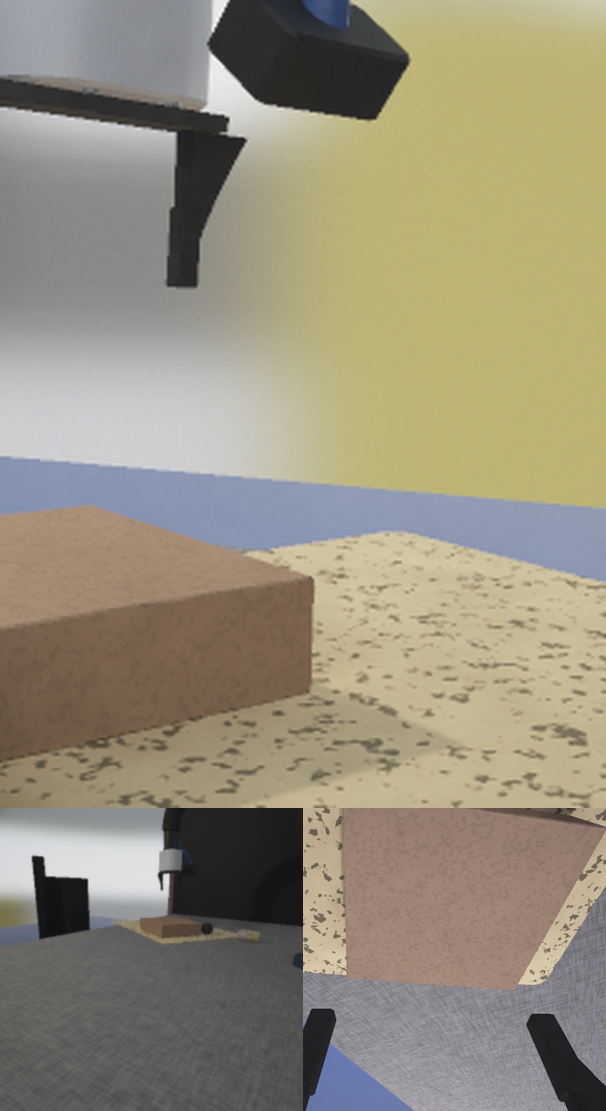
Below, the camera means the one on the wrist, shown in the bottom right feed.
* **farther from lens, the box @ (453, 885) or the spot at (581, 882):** The spot at (581, 882)
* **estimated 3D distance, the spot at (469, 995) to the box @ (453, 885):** 17.2 cm
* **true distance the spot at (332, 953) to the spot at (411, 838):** 14.9 cm
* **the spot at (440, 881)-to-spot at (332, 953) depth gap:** 6.8 cm
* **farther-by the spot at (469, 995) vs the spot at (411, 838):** 16.9 cm
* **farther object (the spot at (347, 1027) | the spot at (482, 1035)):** The spot at (482, 1035)
